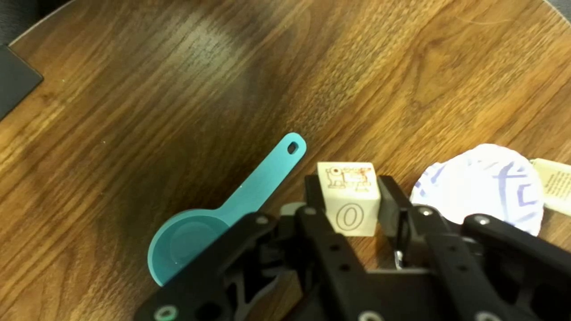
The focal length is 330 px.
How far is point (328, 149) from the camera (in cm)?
27.0
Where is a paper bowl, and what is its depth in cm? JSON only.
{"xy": [482, 187], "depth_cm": 30.7}
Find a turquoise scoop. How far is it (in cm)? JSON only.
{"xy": [233, 208], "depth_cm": 23.3}
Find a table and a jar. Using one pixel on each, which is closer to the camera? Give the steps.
Table: pixel (379, 88), depth ≈ 26.8 cm
Jar: pixel (553, 183), depth ≈ 29.5 cm
Compare the depths: 26.8 < 29.5
Answer: table
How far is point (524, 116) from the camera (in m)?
0.311
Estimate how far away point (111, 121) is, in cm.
22.5
